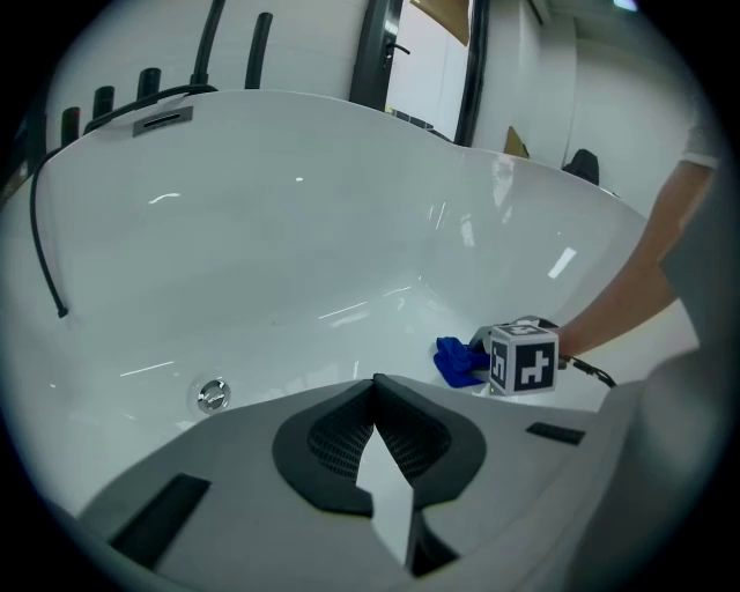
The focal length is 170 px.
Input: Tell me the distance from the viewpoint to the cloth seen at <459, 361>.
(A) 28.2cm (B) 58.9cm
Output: (A)
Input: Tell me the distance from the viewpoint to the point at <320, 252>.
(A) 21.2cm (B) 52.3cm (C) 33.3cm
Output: (C)
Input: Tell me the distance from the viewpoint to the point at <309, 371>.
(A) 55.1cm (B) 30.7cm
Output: (B)
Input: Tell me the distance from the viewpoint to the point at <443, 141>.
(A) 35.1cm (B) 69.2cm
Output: (A)
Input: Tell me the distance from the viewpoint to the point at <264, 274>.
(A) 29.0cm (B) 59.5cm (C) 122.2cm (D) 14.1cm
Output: (A)
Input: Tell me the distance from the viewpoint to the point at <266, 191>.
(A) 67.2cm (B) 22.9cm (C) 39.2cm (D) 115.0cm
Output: (B)
